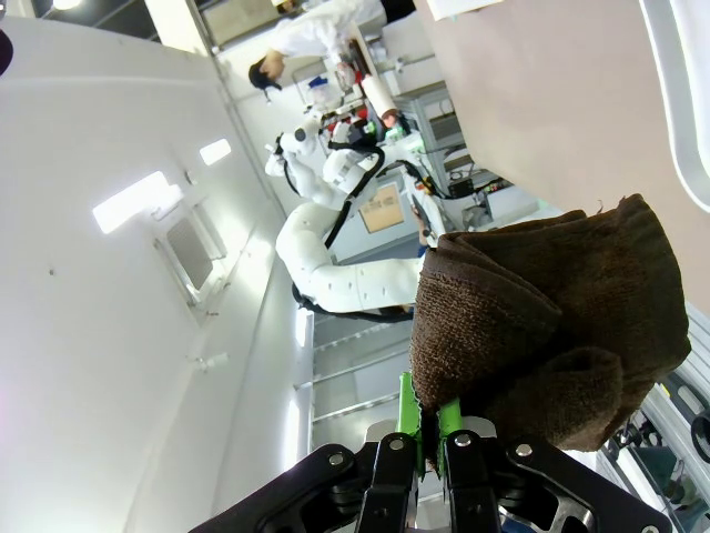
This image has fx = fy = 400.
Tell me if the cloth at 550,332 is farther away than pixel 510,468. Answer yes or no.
yes

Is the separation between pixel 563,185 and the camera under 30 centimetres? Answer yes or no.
no

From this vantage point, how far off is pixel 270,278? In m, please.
4.545 metres

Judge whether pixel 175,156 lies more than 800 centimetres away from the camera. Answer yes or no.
no

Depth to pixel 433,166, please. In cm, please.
216.3 centimetres

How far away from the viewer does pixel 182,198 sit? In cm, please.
311.1 centimetres

